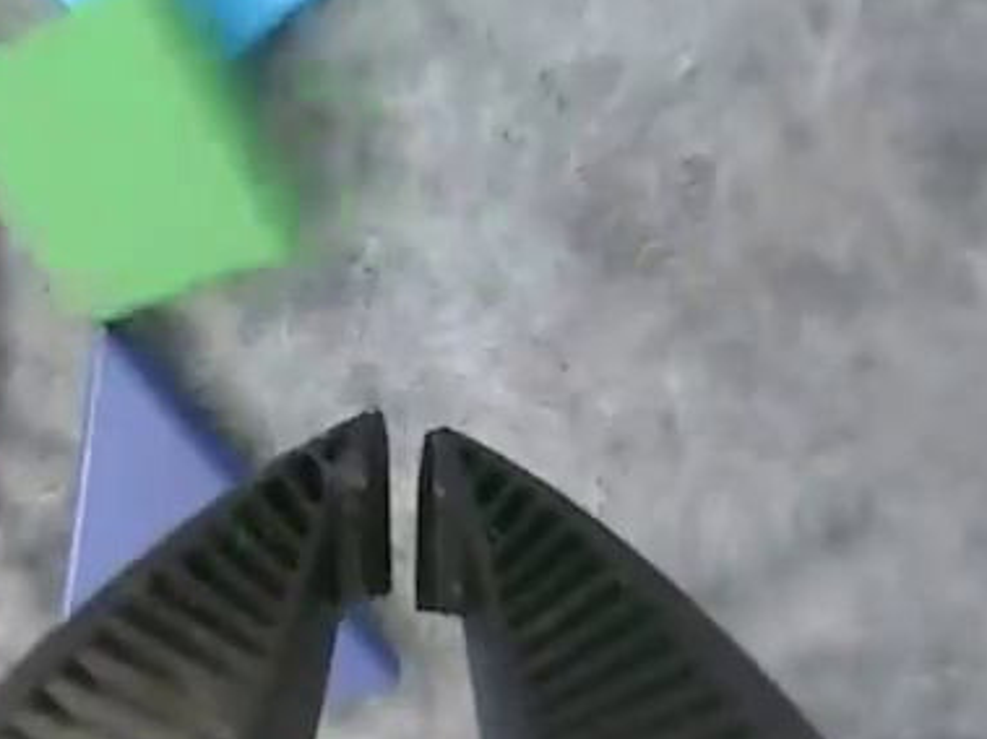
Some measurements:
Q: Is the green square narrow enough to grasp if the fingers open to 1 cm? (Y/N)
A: N
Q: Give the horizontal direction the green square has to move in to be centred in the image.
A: Right
